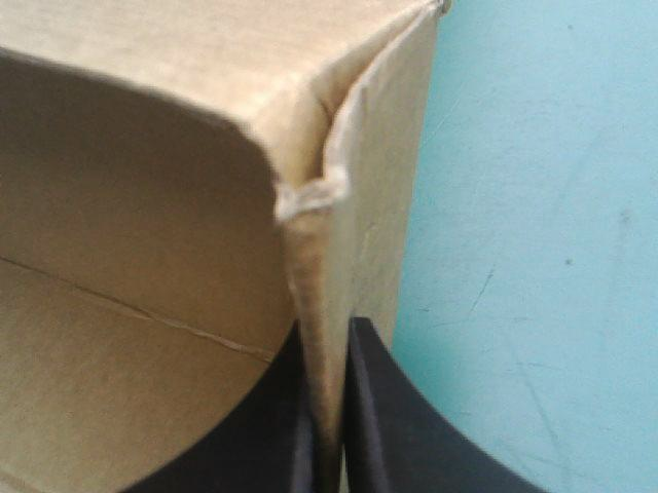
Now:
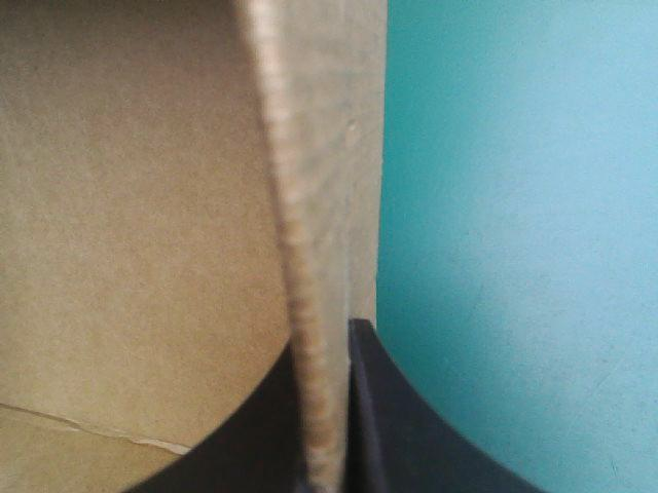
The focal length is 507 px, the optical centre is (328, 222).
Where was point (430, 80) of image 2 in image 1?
out of view
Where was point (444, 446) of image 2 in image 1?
on the gripper
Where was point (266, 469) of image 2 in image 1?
on the gripper
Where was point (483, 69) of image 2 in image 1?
out of view
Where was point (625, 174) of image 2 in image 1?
out of view
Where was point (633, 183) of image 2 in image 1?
out of view
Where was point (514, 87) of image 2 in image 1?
out of view
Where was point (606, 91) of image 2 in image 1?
out of view
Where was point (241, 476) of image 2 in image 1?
on the gripper
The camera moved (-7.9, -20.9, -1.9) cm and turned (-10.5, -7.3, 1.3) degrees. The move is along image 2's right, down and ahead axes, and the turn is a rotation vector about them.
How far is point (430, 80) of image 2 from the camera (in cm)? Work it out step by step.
In image 1: out of view, so can't triangulate
Estimated depth: about 39.9 cm
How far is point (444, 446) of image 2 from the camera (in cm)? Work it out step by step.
In image 1: it moves with the camera, so can't triangulate
Estimated depth: about 7.1 cm
